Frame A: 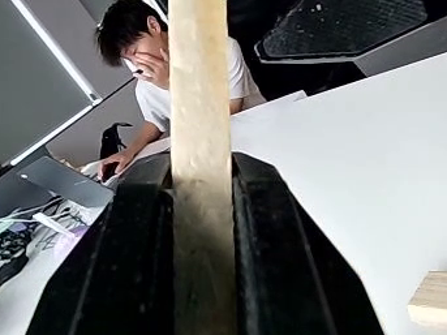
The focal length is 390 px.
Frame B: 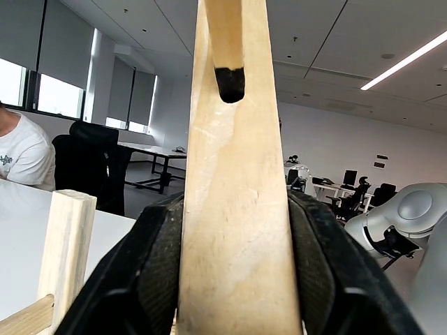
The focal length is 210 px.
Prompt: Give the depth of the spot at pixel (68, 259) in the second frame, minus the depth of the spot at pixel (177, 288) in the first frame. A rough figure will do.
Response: 11 centimeters.

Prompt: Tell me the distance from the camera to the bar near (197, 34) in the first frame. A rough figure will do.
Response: 8 centimeters.

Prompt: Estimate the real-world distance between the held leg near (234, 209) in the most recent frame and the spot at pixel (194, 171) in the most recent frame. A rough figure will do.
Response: 2 centimeters.

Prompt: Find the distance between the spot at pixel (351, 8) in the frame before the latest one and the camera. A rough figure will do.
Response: 13 centimeters.

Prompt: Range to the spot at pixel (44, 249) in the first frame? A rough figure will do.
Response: 106 centimeters.

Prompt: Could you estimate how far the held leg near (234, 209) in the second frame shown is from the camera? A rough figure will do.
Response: 8 centimeters.

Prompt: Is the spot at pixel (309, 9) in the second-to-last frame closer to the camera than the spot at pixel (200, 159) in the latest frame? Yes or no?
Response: No.

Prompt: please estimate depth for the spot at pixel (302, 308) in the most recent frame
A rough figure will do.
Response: 6 centimeters.

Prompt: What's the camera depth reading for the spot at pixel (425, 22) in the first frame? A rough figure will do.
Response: 12 centimeters.

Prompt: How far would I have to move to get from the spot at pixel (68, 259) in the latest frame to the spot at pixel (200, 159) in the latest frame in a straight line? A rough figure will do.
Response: 19 centimeters.

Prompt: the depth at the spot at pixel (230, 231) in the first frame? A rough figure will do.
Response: 8 centimeters.

